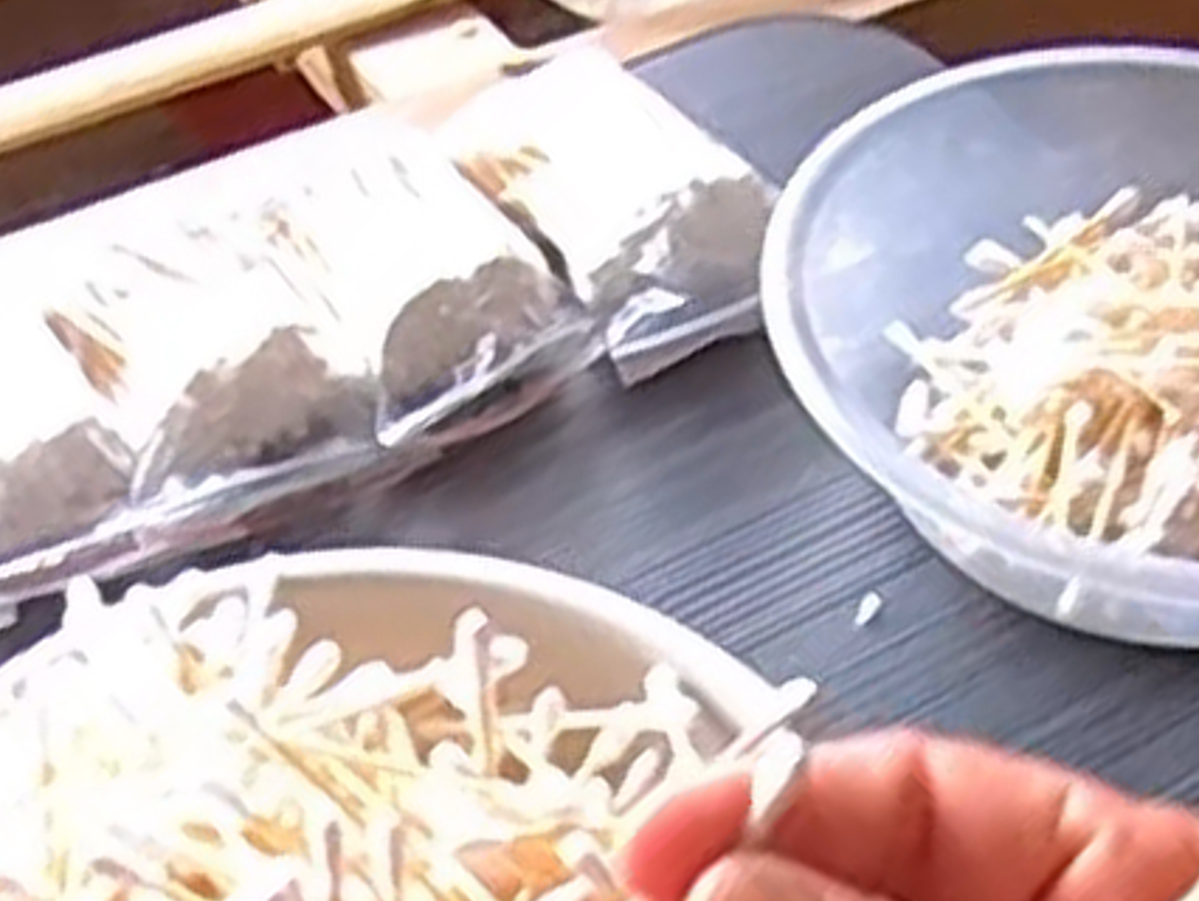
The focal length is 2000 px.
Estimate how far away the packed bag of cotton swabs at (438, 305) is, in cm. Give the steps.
Edge pixels: (321, 125), (461, 445)
Actual size ≈ 9.0 cm
Apparent size = √((461 - 321)² + (445 - 125)²) = 349 px
Distance from the camera = focal length × actual size / apparent size = 2000 × 9.0 / 349 = 51.6 cm
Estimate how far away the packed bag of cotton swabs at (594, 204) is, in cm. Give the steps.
Edge pixels: (537, 67), (740, 335)
Actual size ≈ 8.8 cm
Apparent size = √((740 - 537)² + (335 - 67)²) = 336 px
Distance from the camera = focal length × actual size / apparent size = 2000 × 8.8 / 336 = 52.4 cm
